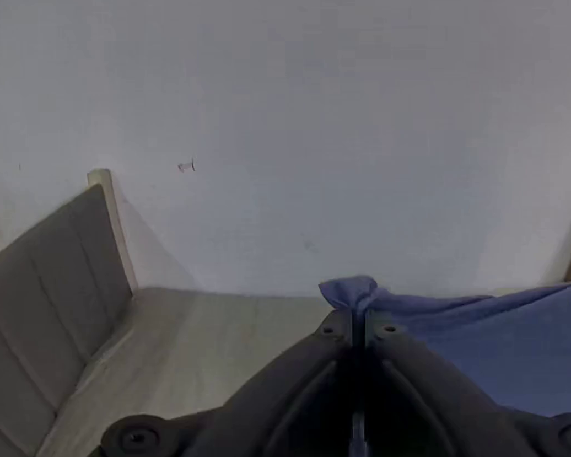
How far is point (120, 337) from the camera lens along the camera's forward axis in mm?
780

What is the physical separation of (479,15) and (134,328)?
47.29 inches

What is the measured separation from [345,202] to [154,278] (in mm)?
658

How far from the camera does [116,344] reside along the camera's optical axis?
2.484 ft

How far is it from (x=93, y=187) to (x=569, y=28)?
1.362 m

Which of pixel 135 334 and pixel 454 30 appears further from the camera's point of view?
pixel 135 334

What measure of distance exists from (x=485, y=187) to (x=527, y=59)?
36.5cm

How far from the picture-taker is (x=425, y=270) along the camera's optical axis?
849 millimetres

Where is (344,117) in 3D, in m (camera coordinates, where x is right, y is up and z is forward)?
(0.130, 0.256, 0.680)

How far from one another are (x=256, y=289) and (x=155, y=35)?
0.745 m

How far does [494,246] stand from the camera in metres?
0.789

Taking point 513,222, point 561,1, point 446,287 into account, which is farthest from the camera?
point 446,287

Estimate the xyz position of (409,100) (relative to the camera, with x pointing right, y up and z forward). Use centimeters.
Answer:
(28.0, 29.5, 63.7)

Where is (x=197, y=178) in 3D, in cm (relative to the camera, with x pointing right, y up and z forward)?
(-23.3, 12.4, 80.2)

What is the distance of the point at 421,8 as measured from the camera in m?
0.529

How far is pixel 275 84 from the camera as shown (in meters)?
0.666

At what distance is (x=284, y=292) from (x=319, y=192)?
1.111 ft

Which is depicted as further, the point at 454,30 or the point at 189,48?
the point at 189,48

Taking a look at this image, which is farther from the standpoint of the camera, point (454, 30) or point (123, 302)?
point (123, 302)

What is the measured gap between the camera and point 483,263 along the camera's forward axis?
32.27 inches

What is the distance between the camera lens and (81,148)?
2.652 feet

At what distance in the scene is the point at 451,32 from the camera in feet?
1.781

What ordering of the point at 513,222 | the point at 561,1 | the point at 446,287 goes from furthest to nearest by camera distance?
the point at 446,287, the point at 513,222, the point at 561,1
